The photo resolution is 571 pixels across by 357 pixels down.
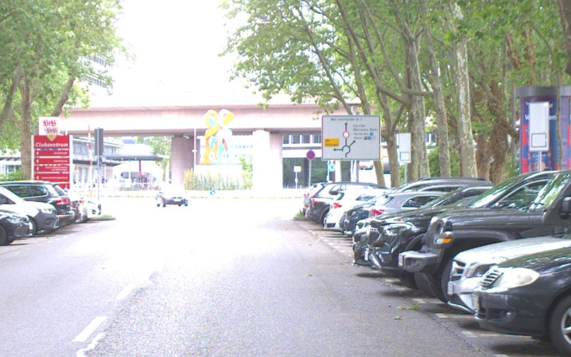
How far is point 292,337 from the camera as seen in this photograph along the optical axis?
18305 millimetres

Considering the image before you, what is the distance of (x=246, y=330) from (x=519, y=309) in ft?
12.0

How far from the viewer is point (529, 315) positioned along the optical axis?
16.4m

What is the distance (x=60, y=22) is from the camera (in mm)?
71017

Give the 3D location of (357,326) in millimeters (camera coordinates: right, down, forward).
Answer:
(786, 1614, 19547)

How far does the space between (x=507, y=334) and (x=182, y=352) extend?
3.04 meters

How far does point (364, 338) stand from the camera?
724 inches

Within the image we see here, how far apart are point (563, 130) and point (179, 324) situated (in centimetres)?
2765

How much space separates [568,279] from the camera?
16227 millimetres

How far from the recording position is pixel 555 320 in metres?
16.2

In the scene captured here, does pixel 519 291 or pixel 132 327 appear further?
pixel 132 327

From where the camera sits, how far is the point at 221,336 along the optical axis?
1827 centimetres

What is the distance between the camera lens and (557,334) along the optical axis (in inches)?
639

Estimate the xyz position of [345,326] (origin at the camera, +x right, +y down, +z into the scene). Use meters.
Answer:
(0.66, 1.62, 19.59)

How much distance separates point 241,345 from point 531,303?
2844mm

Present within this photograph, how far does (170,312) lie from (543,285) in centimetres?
628

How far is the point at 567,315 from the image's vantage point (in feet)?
53.5

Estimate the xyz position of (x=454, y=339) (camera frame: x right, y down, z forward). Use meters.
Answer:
(1.72, 1.63, 18.20)

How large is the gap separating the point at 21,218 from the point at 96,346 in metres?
30.2
